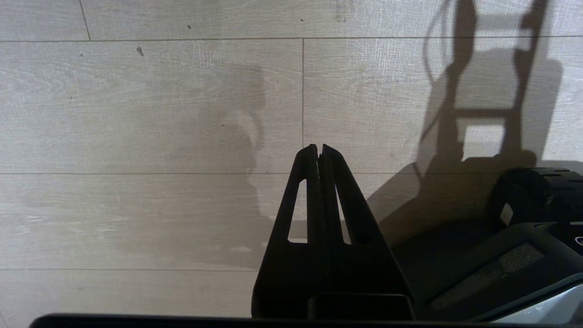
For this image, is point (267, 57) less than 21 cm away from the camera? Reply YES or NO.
NO

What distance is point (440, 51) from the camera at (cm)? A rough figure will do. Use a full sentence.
In camera coordinates, point (440, 51) has a depth of 39 cm.

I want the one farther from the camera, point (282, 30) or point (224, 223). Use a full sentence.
Between point (224, 223) and point (282, 30), the one that lies farther from the camera is point (224, 223).

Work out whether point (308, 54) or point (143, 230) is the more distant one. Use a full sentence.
When point (308, 54) and point (143, 230) are compared by camera distance, the farther is point (143, 230).

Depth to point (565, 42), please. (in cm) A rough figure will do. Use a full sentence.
Along the camera's viewing axis, point (565, 42) is 38 cm out.

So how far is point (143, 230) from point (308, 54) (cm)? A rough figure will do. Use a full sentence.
Measured in 3D, the distance from point (143, 230) to point (308, 54) is 40 cm.

